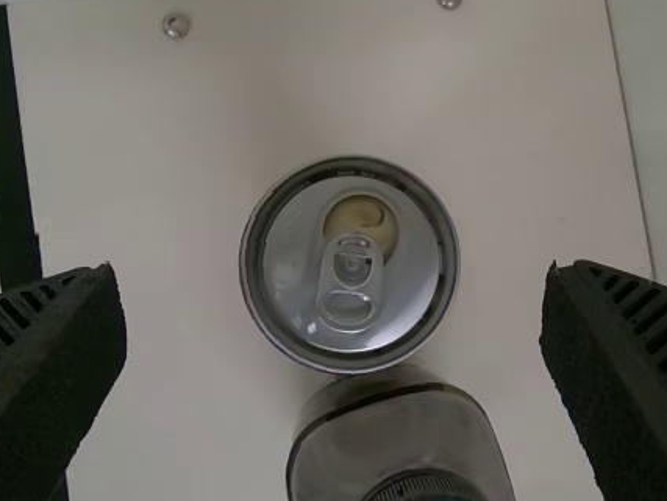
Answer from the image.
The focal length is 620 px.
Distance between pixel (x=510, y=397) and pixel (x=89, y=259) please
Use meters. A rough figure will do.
0.22 m
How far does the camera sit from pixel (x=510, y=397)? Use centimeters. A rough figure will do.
30 cm
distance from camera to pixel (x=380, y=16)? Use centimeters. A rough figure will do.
31 cm
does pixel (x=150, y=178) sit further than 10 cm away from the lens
Yes
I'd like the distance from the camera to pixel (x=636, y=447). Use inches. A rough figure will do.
3 in
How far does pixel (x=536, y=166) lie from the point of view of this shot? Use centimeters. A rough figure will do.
31 cm
